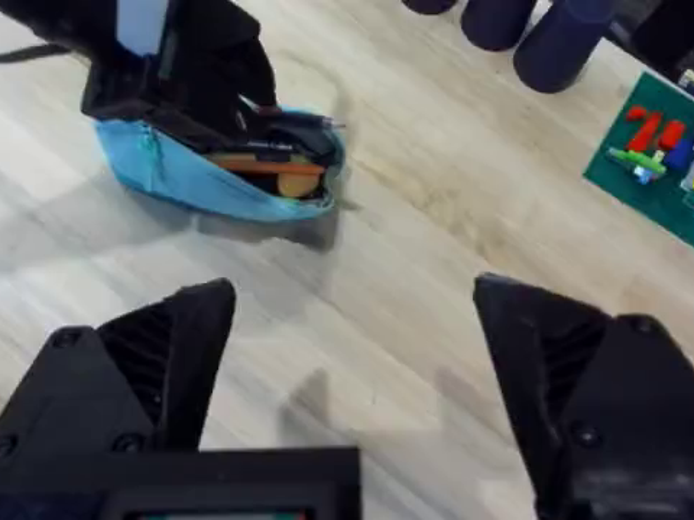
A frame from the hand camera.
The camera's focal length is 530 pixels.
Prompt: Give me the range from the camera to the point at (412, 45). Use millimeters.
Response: Depth: 596 mm.

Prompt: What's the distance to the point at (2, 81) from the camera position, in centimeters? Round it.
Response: 55 cm.

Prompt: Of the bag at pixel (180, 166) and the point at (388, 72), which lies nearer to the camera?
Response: Going with the bag at pixel (180, 166).

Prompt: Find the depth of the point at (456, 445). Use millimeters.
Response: I'd estimate 497 mm.

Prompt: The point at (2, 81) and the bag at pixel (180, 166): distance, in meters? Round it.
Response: Just about 0.25 m.

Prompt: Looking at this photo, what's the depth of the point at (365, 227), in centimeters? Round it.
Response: Maybe 54 cm.

